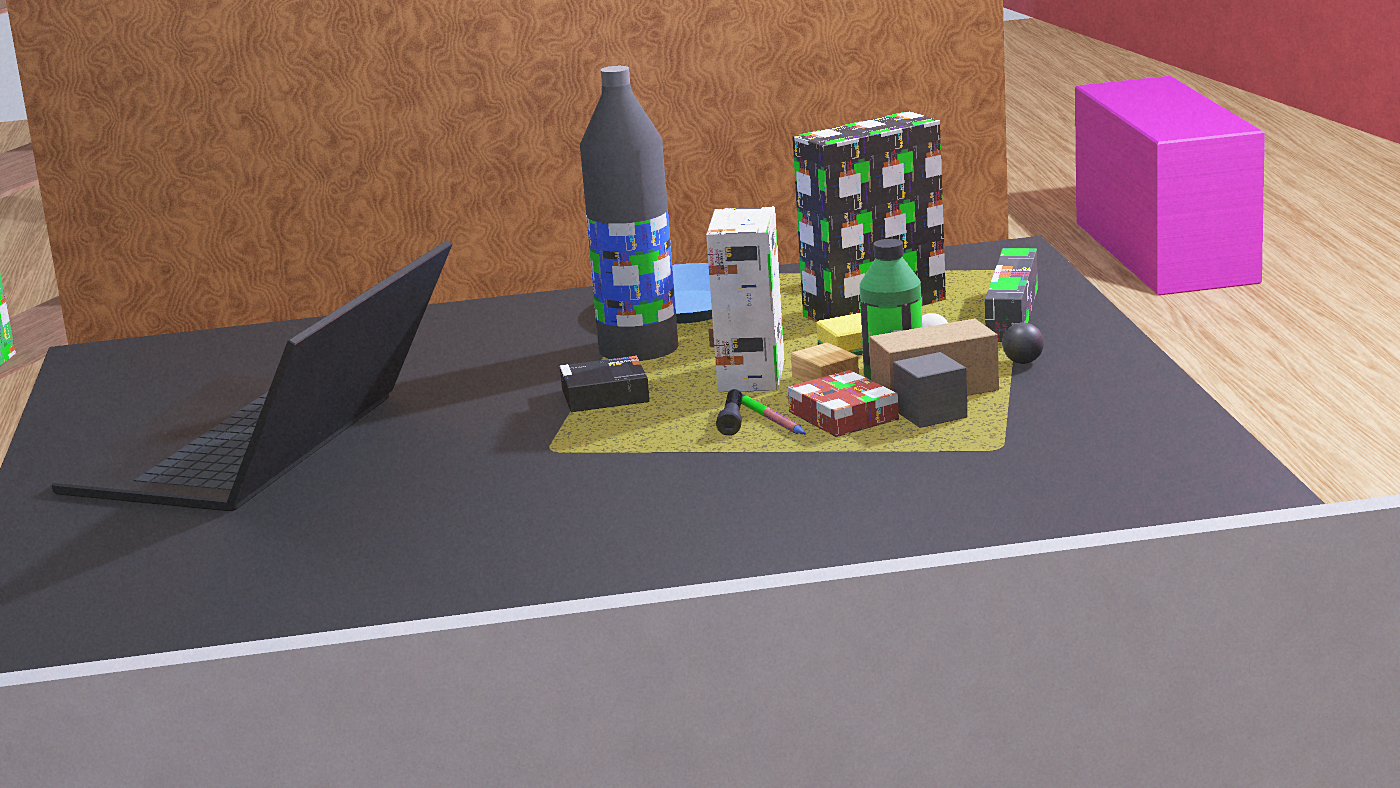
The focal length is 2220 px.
Query: Find the distance between the block at (822, 362) and the camera. Report lengths in m. Just the number.
Result: 2.27
Query: Straight-line distance, the bottle at (888, 296) to the bolt at (730, 414) (m)? Just the number.
Result: 0.22
Query: Taking depth into account, what's the distance between the spot at pixel (1148, 327) and the block at (822, 362) (m)? Just the number.
Result: 2.05
Query: In this picture, how far from the camera is the bolt at (730, 414) (m)? Just the number.
Result: 2.17
Query: Find the real distance, not the image one, between the spot at pixel (877, 372) and the spot at pixel (1363, 481). Report lengths in m. Just the number.
Result: 1.49
Query: As seen in the photo, which lies farther from the camera: the spot at pixel (1363, 481) or the spot at pixel (877, 372)?
Result: spot at pixel (1363, 481)
Query: Give me the depth of the spot at pixel (174, 497). Report lengths in m. Just the number.
Result: 2.10
